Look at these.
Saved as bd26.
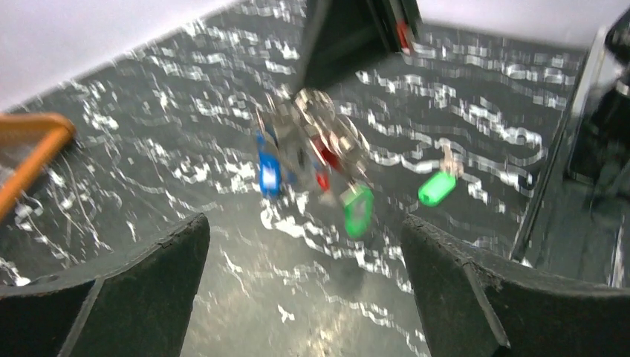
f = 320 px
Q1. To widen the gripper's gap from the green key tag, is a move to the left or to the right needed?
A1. left

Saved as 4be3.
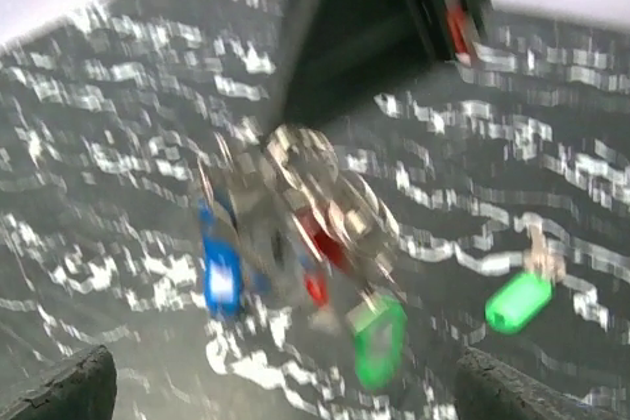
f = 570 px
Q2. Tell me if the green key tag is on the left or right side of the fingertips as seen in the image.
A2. right

